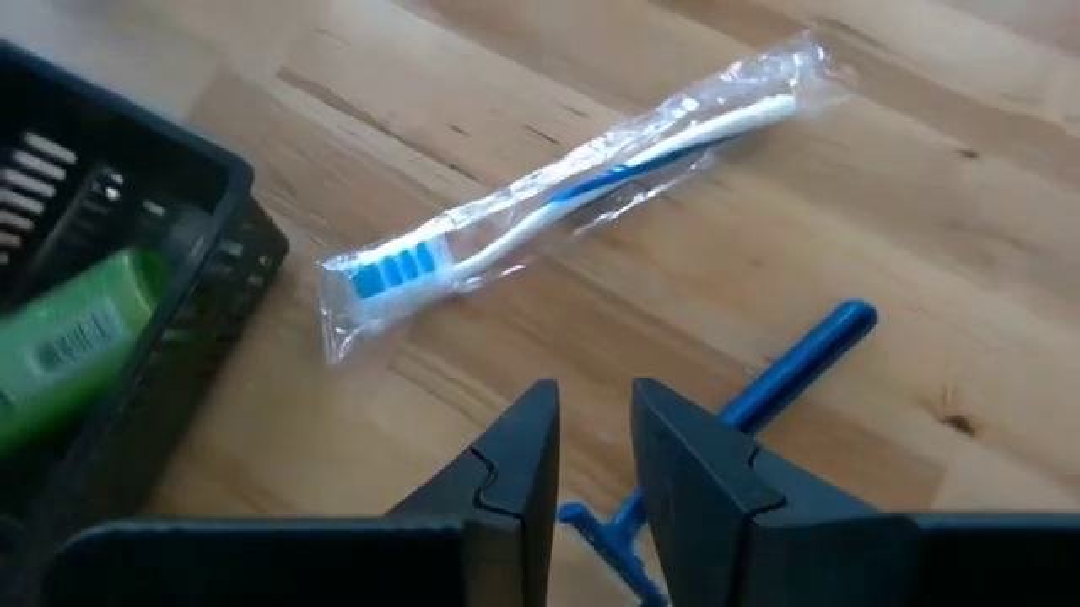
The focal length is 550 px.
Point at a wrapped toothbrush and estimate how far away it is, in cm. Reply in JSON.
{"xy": [557, 186], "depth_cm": 18.8}
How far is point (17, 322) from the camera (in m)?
0.16
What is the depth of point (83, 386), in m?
0.17
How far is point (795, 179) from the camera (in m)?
0.18
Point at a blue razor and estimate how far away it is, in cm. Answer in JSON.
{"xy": [793, 368], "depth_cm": 17.0}
